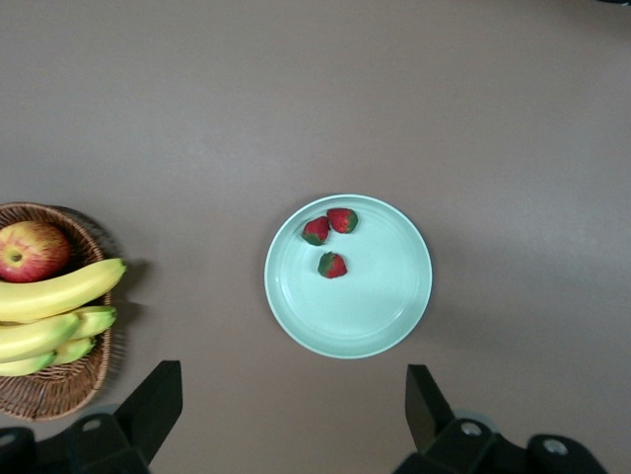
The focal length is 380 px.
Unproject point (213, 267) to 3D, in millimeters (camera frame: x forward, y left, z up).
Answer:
(488, 134, -33)

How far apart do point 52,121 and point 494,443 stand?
0.574 metres

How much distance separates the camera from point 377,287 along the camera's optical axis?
473 millimetres

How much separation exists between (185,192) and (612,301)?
0.547 metres

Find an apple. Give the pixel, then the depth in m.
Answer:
(32, 251), 0.425 m

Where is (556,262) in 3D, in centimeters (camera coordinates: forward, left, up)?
(46.6, -29.2, -2.6)

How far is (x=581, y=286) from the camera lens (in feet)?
1.533

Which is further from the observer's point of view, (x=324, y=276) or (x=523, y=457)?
(x=324, y=276)

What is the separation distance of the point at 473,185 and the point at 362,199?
0.455 feet

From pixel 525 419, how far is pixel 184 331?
0.457 metres

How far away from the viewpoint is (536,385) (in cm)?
48.3

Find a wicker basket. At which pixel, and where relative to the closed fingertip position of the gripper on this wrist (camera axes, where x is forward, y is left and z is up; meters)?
(49, 396), offset (0.336, 0.345, -0.143)

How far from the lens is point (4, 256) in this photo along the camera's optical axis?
0.423 metres

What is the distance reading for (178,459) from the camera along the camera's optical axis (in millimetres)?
520

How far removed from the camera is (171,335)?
0.501 meters

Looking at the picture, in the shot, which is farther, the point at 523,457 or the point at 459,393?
the point at 459,393

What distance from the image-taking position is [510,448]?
0.341 ft

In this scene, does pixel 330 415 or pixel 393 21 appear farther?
pixel 330 415

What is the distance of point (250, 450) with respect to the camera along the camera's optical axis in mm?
512
